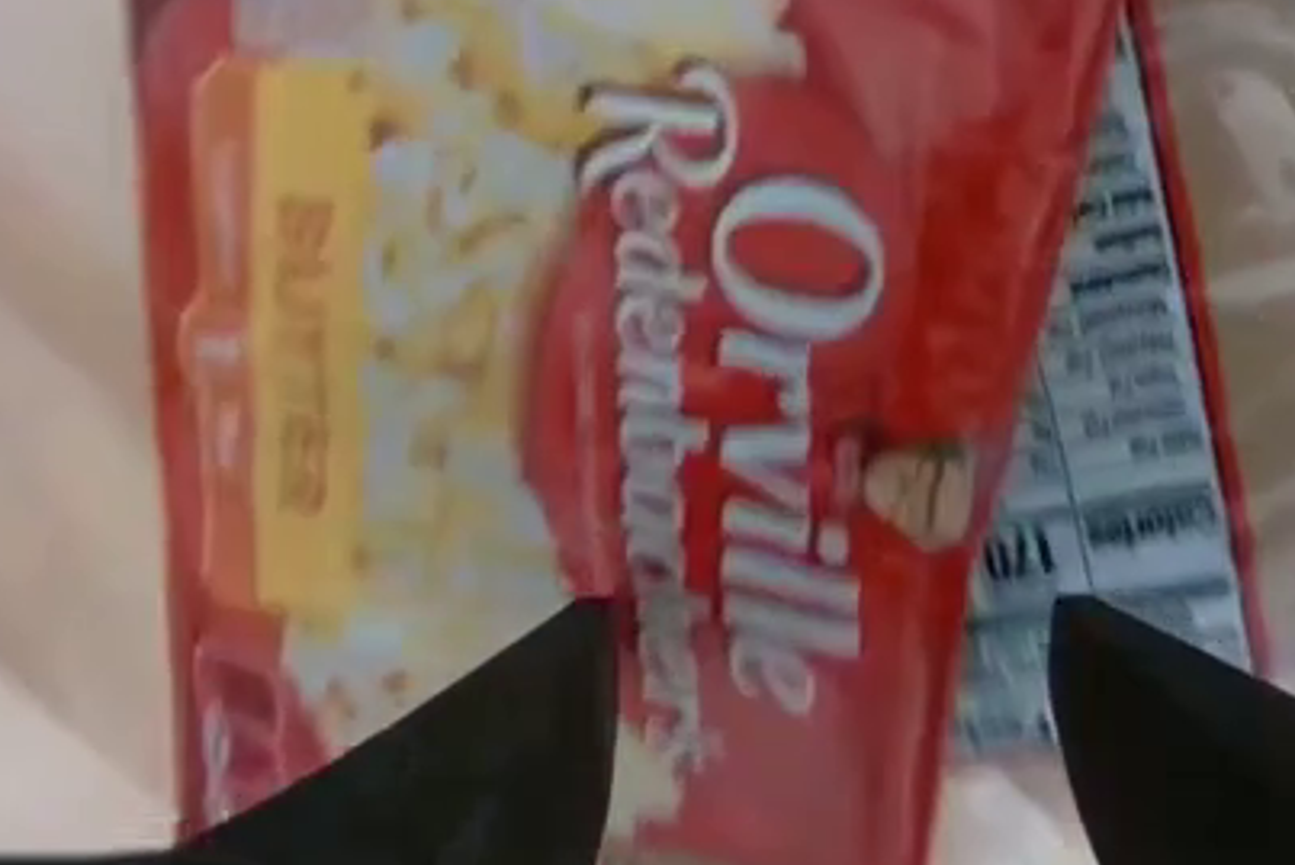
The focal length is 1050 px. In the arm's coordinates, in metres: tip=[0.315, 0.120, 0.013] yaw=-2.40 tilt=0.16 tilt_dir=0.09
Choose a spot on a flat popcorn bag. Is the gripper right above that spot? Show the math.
Flat popcorn bag: pixel (788, 712)
Spot straight below the gripper: (851, 632)
Offset right in the picture ≈ -0.006 m
Offset up in the picture ≈ -0.007 m
Picture right, in the arm's axes = (cos(yaw), sin(yaw)) = (cos(-2.40), sin(-2.40)) = (-0.737, -0.675)
Picture up, in the arm's axes = (-sin(yaw), cos(yaw)) = (0.675, -0.737)
Move = offset right × picture right + offset up × picture up = -0.006 × (-0.737, -0.675) + (-0.007) × (0.675, -0.737) = (0.000, 0.009) m
Target = tip + move = (0.315, 0.120) + (0.000, 0.009) = (0.315, 0.129) m
Length of the move = √(0.000² + 0.009²) = 0.009 m
Lined up (within 0.02 m)? 0.009 < 0.02, so yes
